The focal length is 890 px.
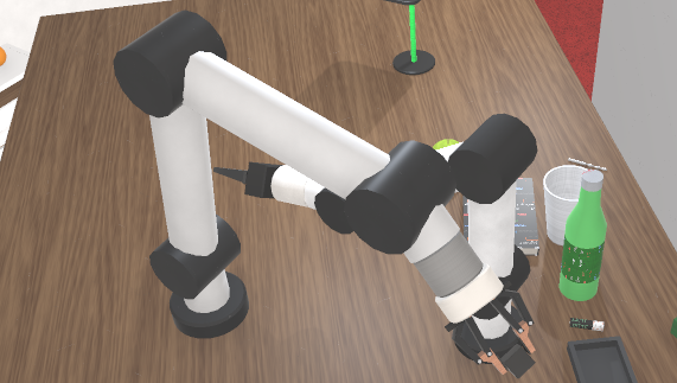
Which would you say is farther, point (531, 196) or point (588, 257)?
point (531, 196)

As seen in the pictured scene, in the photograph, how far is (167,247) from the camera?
51.70 inches

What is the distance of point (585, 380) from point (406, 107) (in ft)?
2.441

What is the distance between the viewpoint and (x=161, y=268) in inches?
52.79

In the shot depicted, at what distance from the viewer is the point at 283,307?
1436 mm

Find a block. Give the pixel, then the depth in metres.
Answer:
(517, 361), 1.051 metres

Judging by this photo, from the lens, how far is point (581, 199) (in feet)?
4.205

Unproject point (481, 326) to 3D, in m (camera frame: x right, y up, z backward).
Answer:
(0.209, -0.197, -1.290)

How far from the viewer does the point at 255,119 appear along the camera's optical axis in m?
1.049

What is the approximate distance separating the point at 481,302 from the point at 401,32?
3.725 feet

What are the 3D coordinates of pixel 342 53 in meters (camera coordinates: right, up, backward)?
(0.008, 0.306, -2.001)

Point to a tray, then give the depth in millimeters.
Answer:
[604,374], 1274 millimeters

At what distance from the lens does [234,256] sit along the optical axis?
1.371m

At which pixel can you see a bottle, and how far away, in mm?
[583,241], 1305 mm

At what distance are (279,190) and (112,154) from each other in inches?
19.43

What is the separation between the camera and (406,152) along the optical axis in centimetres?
103.6

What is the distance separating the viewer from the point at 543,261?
146.0 centimetres

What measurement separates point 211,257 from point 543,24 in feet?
3.509
